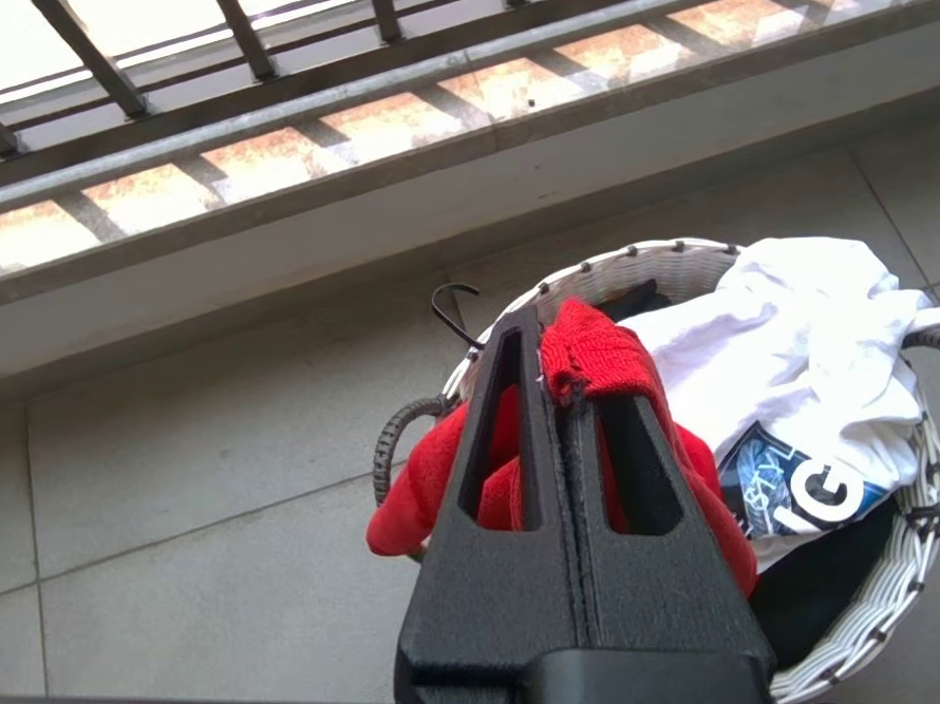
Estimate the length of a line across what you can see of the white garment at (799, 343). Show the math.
Actual size: about 21.4 cm
Edges: (745, 247), (886, 496)
Size in the image = sqrt((886 - 745)^2 + (496 - 247)^2) = 286 px
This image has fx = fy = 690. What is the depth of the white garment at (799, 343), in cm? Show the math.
Depth = focal length * actual size / size in the image = 690 * 21.4 / 286 = 51.6 cm
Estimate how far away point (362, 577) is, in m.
0.845
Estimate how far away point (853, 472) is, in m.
0.490
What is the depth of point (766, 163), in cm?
98.2
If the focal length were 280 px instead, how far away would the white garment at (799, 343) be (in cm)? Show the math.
Depth = focal length * actual size / size in the image = 280 * 21.4 / 286 = 21.0 cm
